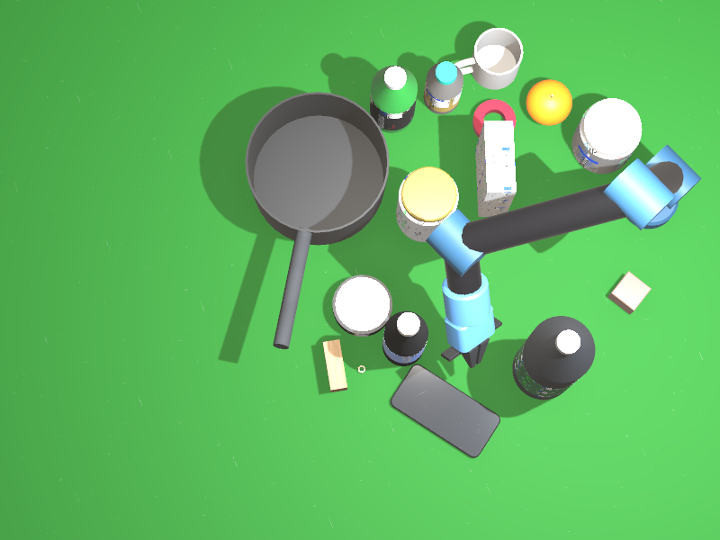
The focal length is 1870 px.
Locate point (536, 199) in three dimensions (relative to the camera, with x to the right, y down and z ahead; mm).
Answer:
(256, -102, 2701)

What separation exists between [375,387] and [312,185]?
306 mm

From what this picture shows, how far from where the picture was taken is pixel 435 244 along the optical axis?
94.44 inches

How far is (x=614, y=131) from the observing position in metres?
2.595

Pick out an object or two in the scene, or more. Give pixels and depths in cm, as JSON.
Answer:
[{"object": "jar", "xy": [425, 202], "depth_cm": 254.4}]

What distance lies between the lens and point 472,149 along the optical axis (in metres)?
2.712

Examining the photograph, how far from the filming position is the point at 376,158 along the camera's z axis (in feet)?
8.873

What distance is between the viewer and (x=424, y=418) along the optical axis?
2.639 metres

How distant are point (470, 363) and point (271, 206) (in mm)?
385

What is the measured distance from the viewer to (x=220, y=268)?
2681 millimetres

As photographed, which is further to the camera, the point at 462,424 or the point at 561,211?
the point at 462,424

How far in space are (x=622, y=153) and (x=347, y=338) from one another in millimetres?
468

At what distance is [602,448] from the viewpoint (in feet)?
8.669

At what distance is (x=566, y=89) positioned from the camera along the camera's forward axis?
8.780 feet

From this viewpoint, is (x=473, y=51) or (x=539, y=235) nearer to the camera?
(x=539, y=235)

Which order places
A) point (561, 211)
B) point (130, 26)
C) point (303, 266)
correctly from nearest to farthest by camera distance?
point (561, 211)
point (303, 266)
point (130, 26)

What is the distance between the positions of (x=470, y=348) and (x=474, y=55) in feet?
1.440

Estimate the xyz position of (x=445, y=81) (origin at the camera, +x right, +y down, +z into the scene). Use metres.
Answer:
(0.118, -0.262, 2.588)
